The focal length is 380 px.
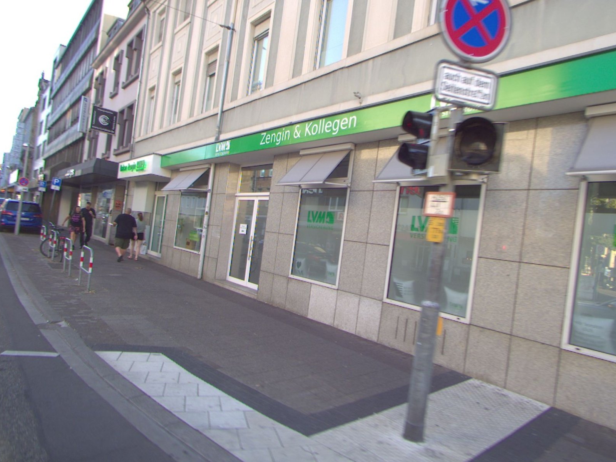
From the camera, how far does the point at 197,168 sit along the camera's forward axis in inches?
467

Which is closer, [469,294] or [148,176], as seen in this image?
[469,294]

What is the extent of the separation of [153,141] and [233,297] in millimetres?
9810

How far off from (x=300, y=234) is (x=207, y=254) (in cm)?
404

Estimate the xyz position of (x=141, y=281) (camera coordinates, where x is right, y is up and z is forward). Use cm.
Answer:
(-424, -124, 987)

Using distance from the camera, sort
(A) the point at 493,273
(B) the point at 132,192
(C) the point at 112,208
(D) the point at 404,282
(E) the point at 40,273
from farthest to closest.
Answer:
1. (C) the point at 112,208
2. (B) the point at 132,192
3. (E) the point at 40,273
4. (D) the point at 404,282
5. (A) the point at 493,273

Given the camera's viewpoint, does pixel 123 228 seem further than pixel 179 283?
Yes

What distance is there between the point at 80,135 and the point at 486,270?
31181 mm

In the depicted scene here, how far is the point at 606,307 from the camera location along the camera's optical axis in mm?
3852

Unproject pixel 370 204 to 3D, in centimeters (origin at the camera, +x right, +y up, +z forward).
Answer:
(108, 44, 652)

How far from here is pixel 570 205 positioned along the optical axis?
13.8 ft

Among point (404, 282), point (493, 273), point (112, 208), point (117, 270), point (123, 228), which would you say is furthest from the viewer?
point (112, 208)

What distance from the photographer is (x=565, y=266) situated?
13.7ft

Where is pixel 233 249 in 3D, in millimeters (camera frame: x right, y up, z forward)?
(-2056, -491, 10595)

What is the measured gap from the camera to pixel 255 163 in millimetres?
10057

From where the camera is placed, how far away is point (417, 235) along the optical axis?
18.7 ft

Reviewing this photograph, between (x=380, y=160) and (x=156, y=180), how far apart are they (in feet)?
36.0

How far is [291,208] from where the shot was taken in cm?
818

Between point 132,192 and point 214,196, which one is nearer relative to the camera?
point 214,196

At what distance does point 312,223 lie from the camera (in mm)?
7729

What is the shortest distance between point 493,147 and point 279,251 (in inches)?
232

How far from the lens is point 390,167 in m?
5.71

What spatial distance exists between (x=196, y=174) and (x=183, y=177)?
0.91 metres
